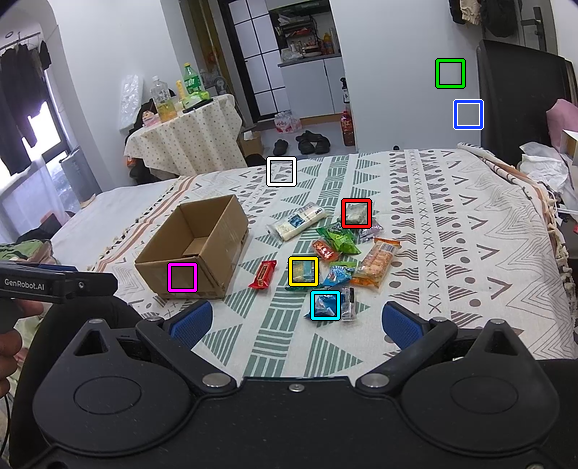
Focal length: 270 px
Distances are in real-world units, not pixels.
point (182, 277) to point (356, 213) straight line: 0.332 meters
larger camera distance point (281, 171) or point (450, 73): point (450, 73)
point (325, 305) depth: 0.360 meters
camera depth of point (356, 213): 0.501 meters
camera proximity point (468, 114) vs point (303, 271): point (303, 271)
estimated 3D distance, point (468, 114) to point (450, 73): 0.291 meters
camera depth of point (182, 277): 0.411 meters
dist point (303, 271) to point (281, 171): 0.496 meters
